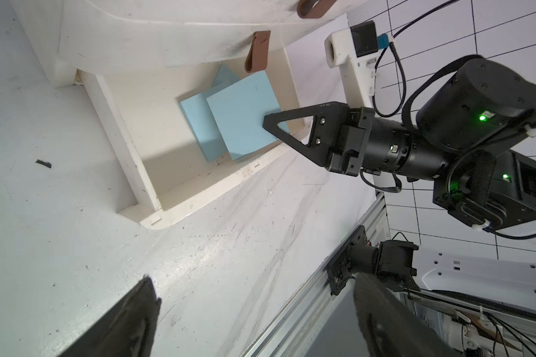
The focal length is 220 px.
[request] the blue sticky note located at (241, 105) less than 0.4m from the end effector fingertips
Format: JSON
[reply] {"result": true}
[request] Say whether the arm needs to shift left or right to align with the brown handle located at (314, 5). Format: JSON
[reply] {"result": "right"}
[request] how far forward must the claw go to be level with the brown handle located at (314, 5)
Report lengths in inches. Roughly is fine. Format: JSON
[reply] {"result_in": 5}
